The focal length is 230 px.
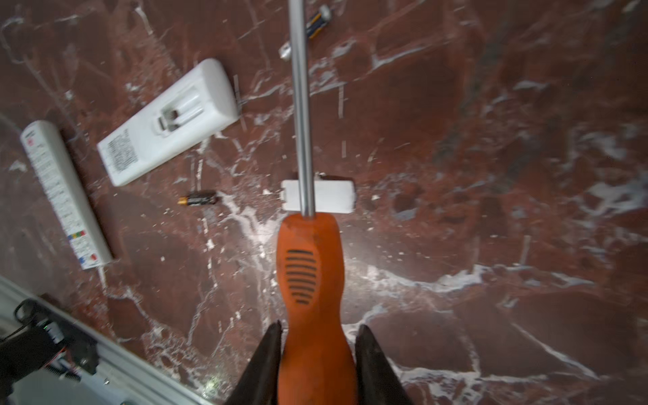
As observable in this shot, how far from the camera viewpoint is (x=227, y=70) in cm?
20.2

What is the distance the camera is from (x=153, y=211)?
0.271 m

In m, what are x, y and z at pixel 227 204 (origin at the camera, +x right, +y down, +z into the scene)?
(-0.089, 0.000, 0.232)

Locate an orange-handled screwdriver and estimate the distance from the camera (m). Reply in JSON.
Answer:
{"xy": [308, 266], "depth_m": 0.067}

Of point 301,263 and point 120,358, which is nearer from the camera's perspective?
point 301,263

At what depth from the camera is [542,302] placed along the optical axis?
0.518 ft

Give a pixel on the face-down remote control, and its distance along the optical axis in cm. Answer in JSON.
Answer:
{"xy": [165, 122], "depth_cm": 21.3}

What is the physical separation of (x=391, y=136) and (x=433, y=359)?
177 millimetres

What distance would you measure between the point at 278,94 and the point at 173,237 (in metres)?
0.198

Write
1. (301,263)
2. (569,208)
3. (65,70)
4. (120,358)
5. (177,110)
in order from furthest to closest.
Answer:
1. (120,358)
2. (65,70)
3. (177,110)
4. (569,208)
5. (301,263)

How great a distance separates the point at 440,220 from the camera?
0.169 metres

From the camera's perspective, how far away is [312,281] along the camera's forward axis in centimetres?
6.7

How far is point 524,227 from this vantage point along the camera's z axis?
152mm

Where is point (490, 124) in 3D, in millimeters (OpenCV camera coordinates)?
(113, -48, 147)

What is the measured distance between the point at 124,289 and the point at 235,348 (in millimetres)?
191

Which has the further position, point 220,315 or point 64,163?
point 64,163

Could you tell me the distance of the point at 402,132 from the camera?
165mm

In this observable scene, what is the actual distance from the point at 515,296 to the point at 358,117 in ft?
0.544

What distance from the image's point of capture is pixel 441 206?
0.547 ft
